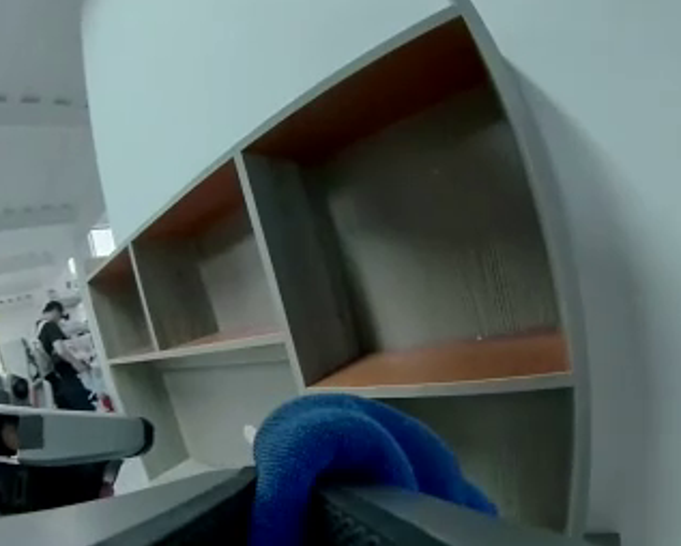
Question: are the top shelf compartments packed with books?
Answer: no, they look empty

Question: How far from the camera would you say the blue cloth at (299, 461) is (inches)? Roughly is fine.
Answer: 3 inches

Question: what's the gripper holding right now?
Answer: a blue cloth

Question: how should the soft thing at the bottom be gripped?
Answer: pinch a fold firmly

